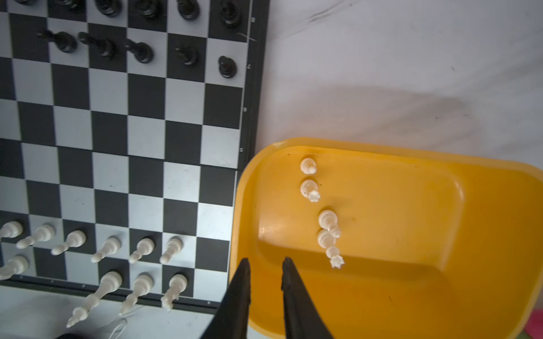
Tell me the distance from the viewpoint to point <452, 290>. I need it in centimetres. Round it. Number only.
20
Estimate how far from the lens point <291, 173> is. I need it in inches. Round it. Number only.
8
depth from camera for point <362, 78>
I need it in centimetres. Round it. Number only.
19
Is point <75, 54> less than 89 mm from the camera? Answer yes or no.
no
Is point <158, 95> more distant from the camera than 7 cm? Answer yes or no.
yes
